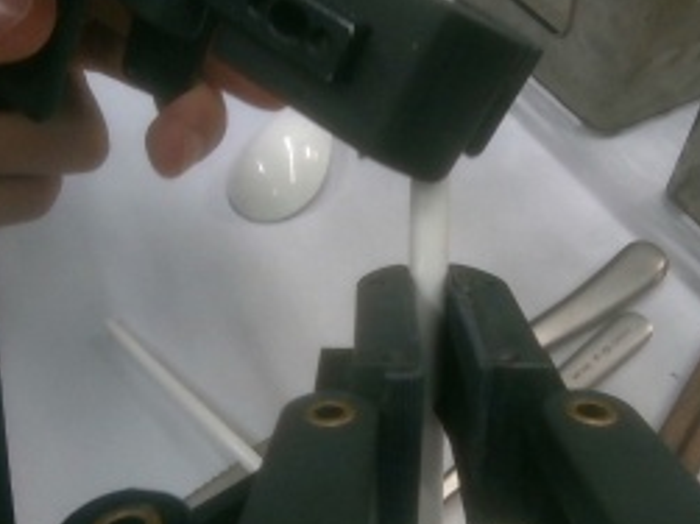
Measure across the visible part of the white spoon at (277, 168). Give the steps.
True size ≈ 3.8 cm
Endpoints: (245, 147), (315, 194)
Apparent size = √((315 - 245)² + (194 - 147)²) = 84 px
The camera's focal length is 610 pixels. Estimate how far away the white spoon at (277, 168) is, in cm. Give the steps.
Distance = focal length · true size / apparent size = 610 · 3.8 / 84 = 27.6 cm
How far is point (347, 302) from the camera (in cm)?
22.6
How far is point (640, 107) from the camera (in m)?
0.264
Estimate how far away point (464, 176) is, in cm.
26.1
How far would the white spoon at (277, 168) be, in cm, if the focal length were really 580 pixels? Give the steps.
Distance = focal length · true size / apparent size = 580 · 3.8 / 84 = 26.2 cm
